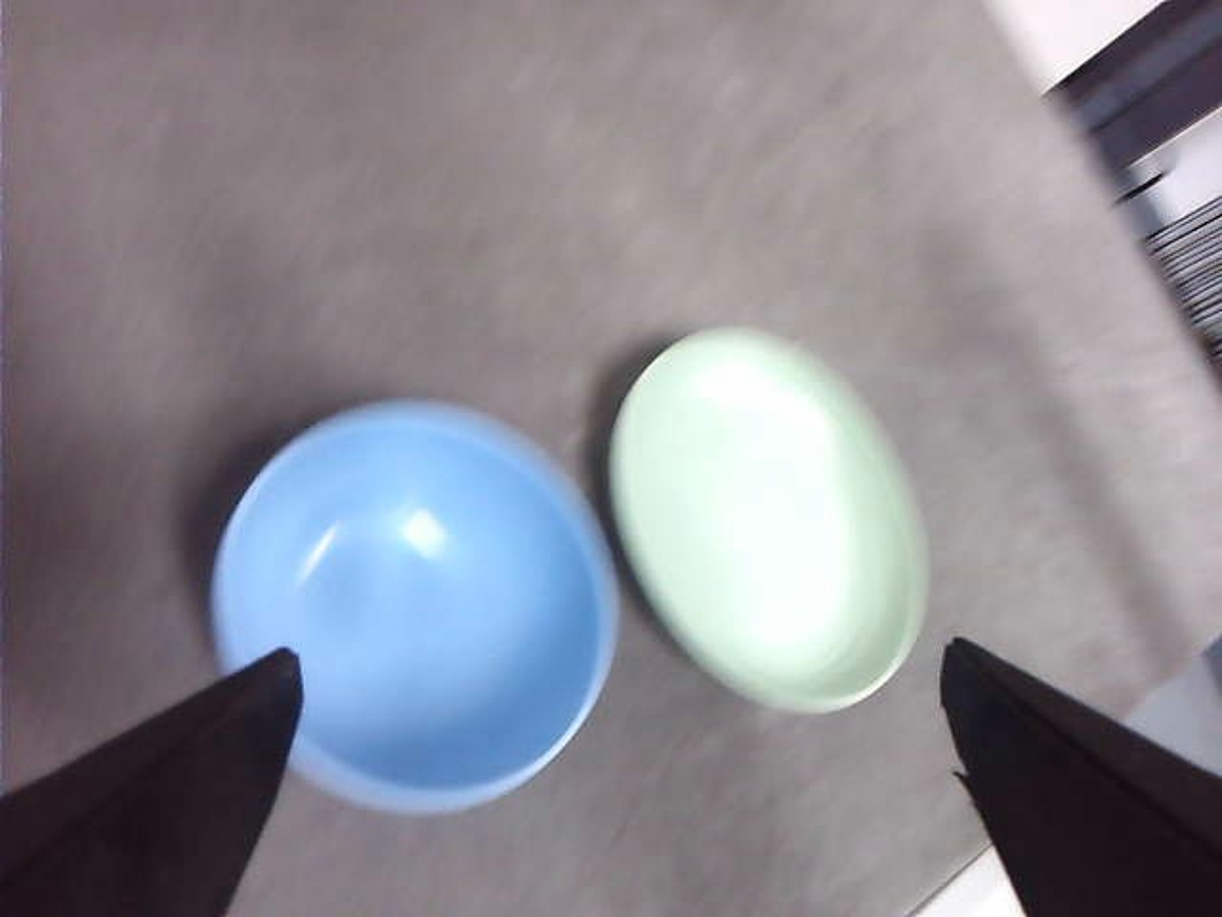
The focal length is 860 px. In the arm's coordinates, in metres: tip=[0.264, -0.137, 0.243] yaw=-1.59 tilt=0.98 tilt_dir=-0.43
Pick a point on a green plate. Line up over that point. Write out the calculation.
Green plate: at (766, 511)
Going straight down, the gripper lands at: (285, 832)
Error right in the picture ≈ 0.220 m
Error up in the picture ≈ 0.170 m
Picture right, in the arm's axes = (cos(yaw), sin(yaw)) = (cos(-1.59), sin(-1.59)) = (-0.019, -1.000)
Picture up, in the arm's axes = (-sin(yaw), cos(yaw)) = (1.000, -0.019)
Move = error right × picture right + error up × picture up = 0.220 × (-0.019, -1.000) + 0.170 × (1.000, -0.019) = (0.166, -0.223) m
Goal = tip + move = (0.264, -0.137) + (0.166, -0.223) = (0.430, -0.360) m
Distance to move = √(0.166² + (-0.223)²) = 0.278 m
Lined up before moving (within 0.02 m)? 0.278 ≥ 0.02, so no
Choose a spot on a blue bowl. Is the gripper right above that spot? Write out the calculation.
Blue bowl: at (409, 545)
Going straight down, the gripper lands at: (285, 832)
Error right in the picture ≈ 0.025 m
Error up in the picture ≈ 0.105 m
Picture right, in the arm's axes = (cos(yaw), sin(yaw)) = (cos(-1.59), sin(-1.59)) = (-0.019, -1.000)
Picture up, in the arm's axes = (-sin(yaw), cos(yaw)) = (1.000, -0.019)
Move = error right × picture right + error up × picture up = 0.025 × (-0.019, -1.000) + 0.105 × (1.000, -0.019) = (0.105, -0.027) m
Goal = tip + move = (0.264, -0.137) + (0.105, -0.027) = (0.369, -0.164) m
Distance to move = √(0.105² + (-0.027)²) = 0.108 m
Lined up (within 0.02 m)? 0.108 ≥ 0.02, so no
